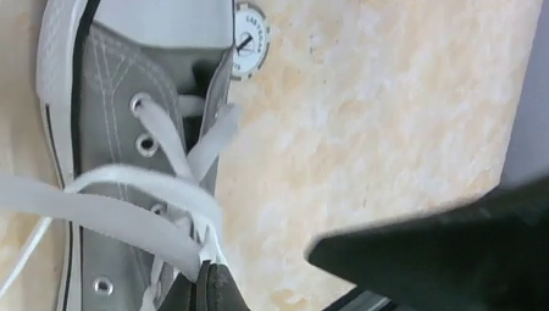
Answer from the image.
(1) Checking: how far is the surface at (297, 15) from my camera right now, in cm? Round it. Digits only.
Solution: 32
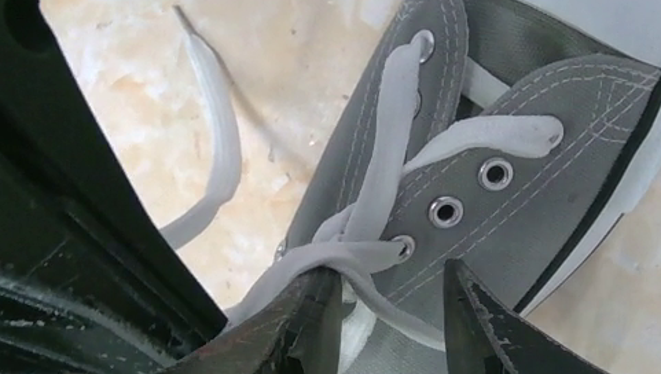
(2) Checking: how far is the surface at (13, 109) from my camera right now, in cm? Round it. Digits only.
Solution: 9
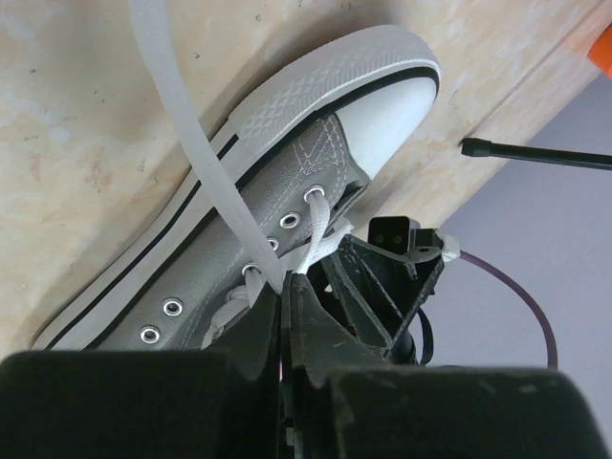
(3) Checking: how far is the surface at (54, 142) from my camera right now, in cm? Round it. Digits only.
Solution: 13
